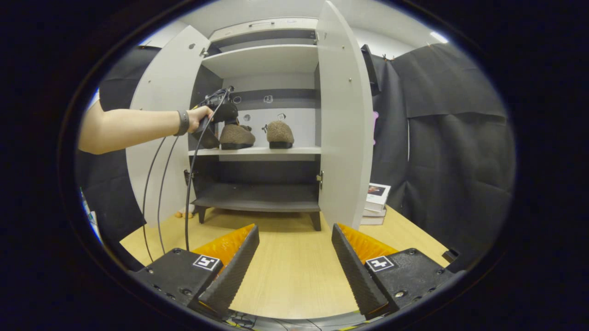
distance from camera to the wooden table @ x=294, y=271 (cm): 29
distance from camera to the spot at x=381, y=195 (cm): 58
distance from camera to the spot at x=320, y=248 (cm): 39
distance from camera to the spot at x=178, y=227 (cm): 41
distance from camera to the spot at x=281, y=131 (cm): 38
distance from camera to the spot at x=290, y=216 (cm): 59
